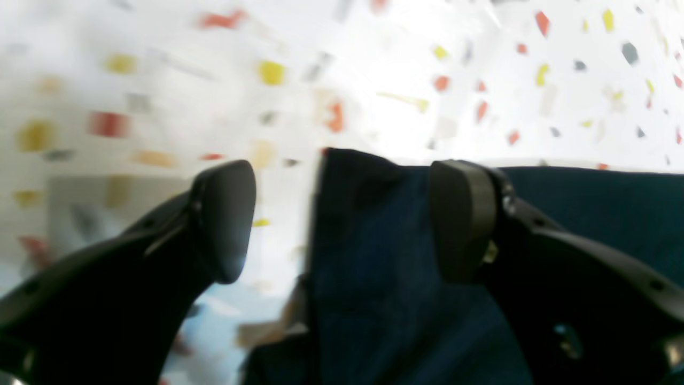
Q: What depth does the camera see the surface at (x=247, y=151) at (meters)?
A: 0.122 meters
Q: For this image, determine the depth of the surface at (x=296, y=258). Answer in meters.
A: 0.131 meters
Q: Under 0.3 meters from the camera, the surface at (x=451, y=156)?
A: yes
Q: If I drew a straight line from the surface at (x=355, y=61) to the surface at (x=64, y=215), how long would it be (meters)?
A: 0.132 meters
